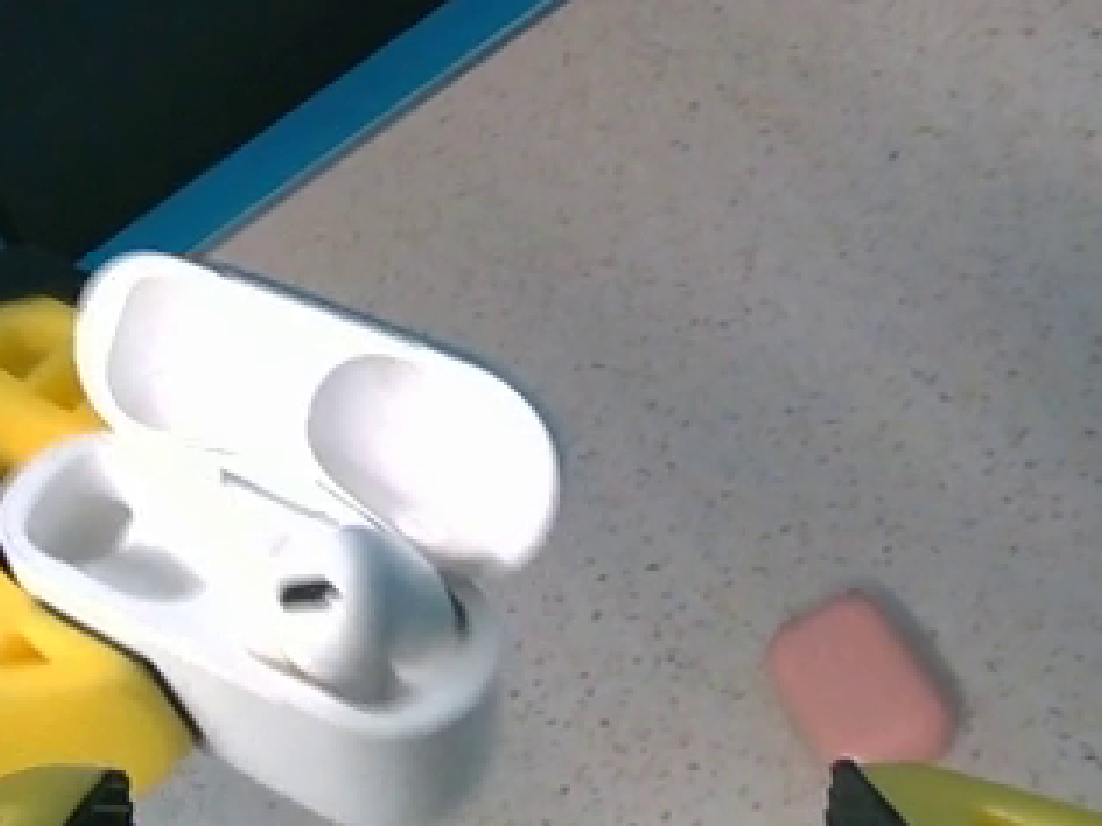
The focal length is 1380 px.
[request] Looking at this photo, what's the depth of the white earbud near column 362, row 607?
[1] 74 millimeters [2] 127 millimeters [3] 43 millimeters
[reply] 2
[request] Guess how far the case lid near column 208, row 358 is from the lens.
[1] 49 millimeters [2] 151 millimeters [3] 87 millimeters [4] 28 millimeters
[reply] 2
[request] Set the gripper width for the white earbud near column 362, row 607: how wide is it? A rough figure will do.
[reply] 17 millimeters
